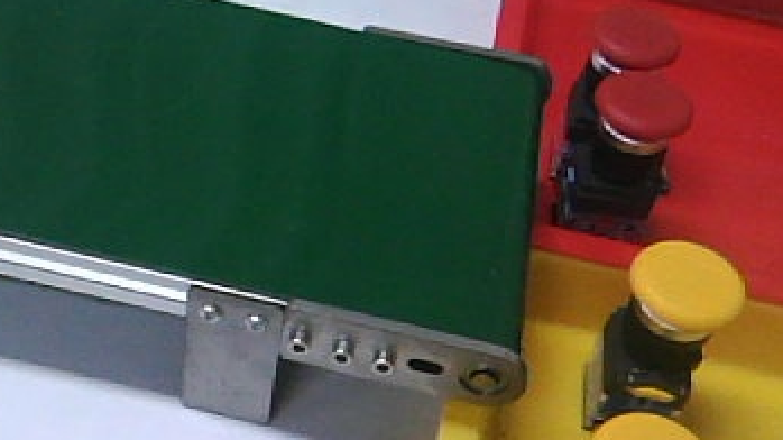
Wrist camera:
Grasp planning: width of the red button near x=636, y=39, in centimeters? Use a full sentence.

The red button near x=636, y=39 is roughly 3.4 cm across.

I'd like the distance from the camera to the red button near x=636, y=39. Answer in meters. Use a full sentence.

In camera coordinates, the red button near x=636, y=39 has a depth of 0.456 m.

